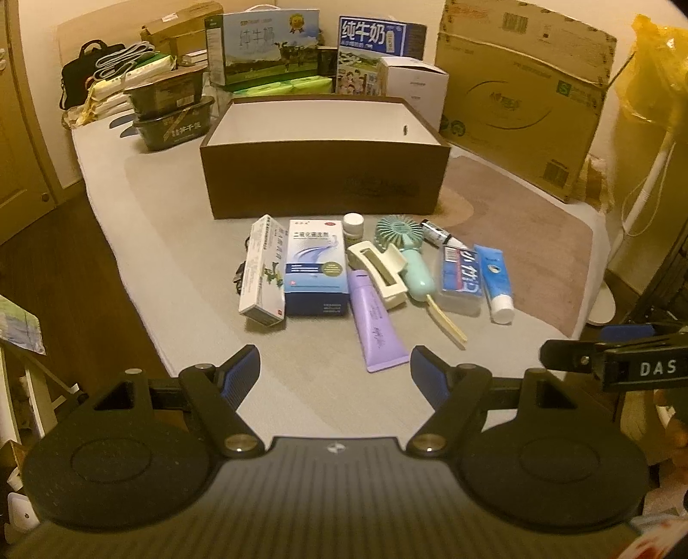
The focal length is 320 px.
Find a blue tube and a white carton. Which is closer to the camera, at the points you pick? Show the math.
Blue tube: pixel (495, 275), depth ≈ 38.1 cm
White carton: pixel (263, 269), depth ≈ 32.3 cm
Compare the depths: 32.3 < 38.1
Closer: white carton
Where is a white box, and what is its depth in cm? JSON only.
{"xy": [413, 88], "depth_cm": 56.8}
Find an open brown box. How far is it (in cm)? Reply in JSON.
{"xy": [327, 181], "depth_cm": 42.2}
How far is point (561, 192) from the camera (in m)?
0.553
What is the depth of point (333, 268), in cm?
33.5
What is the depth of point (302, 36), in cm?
65.7
